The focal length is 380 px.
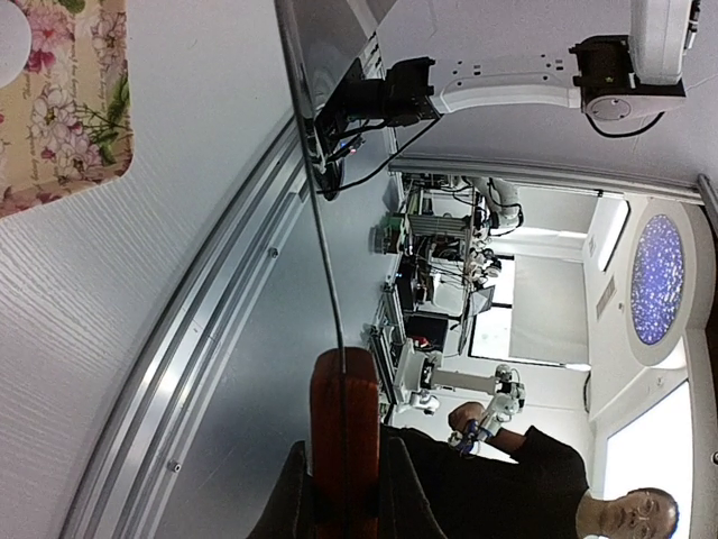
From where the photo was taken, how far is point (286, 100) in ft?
1.409

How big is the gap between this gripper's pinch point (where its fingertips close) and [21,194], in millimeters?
215

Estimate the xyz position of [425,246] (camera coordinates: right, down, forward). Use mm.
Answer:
(724, -153, 3580)

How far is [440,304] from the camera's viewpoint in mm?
3457

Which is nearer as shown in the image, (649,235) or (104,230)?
(104,230)

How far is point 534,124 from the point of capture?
0.642m

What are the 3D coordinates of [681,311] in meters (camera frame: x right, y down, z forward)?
(2.413, 0.355, 2.034)

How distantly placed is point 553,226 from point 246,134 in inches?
217.53

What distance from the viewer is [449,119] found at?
0.699 m

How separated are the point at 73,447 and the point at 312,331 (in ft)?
1.232

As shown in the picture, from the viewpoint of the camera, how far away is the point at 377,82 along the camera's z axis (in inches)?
19.65

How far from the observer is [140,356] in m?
0.264

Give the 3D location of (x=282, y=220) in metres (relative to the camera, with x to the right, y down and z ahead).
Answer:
(-0.076, -0.047, 0.424)

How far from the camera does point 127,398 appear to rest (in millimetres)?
245

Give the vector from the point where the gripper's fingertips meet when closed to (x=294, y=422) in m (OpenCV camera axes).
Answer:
(-0.079, 0.177, 0.418)

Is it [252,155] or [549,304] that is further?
[549,304]

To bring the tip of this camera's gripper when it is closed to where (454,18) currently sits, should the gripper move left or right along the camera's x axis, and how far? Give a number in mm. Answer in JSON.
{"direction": "right", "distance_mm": 178}

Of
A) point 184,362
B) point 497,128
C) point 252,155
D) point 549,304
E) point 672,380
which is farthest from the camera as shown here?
point 549,304

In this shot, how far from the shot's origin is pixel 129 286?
251 mm

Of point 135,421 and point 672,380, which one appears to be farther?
point 672,380

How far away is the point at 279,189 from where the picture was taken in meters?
0.419

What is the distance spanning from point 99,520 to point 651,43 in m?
0.625

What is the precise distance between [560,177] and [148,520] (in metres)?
0.858

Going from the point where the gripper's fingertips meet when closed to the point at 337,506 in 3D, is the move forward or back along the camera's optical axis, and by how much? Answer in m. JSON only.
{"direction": "back", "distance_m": 0.022}

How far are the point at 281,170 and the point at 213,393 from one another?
250 mm

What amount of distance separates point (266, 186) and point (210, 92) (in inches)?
4.75

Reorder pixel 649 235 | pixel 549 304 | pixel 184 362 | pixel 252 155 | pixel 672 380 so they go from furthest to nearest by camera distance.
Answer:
1. pixel 549 304
2. pixel 649 235
3. pixel 672 380
4. pixel 252 155
5. pixel 184 362
